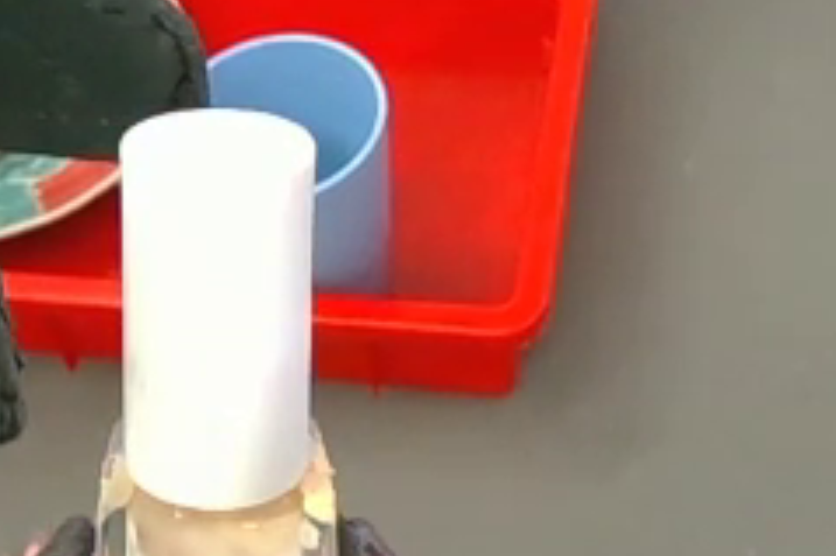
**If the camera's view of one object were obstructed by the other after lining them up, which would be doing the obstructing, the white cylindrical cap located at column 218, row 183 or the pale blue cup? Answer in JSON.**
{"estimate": "the white cylindrical cap"}

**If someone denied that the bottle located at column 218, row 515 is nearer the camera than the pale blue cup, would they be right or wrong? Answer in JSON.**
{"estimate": "wrong"}

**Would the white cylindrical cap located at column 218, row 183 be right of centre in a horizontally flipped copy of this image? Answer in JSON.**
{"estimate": "yes"}

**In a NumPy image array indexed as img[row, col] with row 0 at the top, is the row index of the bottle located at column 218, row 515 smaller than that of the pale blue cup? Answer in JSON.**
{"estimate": "no"}

